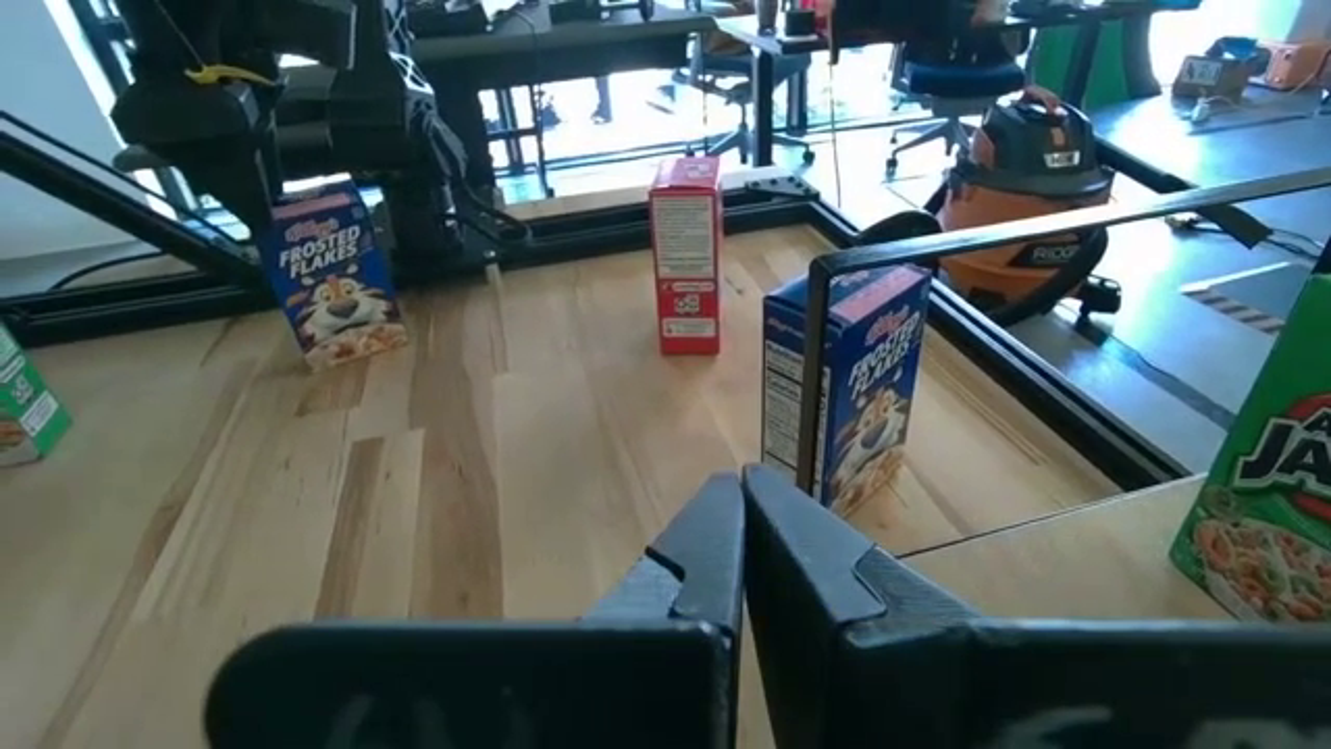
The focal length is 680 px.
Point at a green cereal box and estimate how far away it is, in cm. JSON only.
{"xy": [1250, 550], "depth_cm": 22.3}
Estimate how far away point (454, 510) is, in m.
0.369
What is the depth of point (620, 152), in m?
3.434
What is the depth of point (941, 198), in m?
2.343
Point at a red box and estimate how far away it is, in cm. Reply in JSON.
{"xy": [687, 188], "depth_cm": 42.0}
